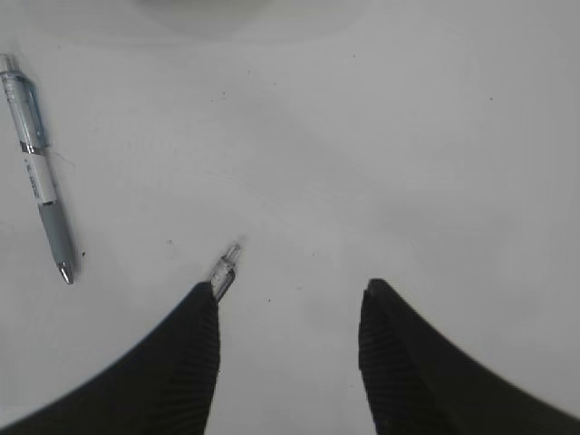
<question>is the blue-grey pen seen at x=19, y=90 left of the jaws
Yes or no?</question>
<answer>Yes</answer>
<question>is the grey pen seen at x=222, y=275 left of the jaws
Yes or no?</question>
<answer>Yes</answer>
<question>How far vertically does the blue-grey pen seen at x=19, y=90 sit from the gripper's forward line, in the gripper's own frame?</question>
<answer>Estimate: 0.021 metres up.</answer>
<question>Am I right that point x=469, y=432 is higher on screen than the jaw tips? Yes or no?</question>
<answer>No.</answer>
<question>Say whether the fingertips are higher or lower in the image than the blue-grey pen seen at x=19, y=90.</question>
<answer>The fingertips are lower in the image.</answer>
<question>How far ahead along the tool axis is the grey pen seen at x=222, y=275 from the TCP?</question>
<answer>Around 0.156 metres to go.</answer>
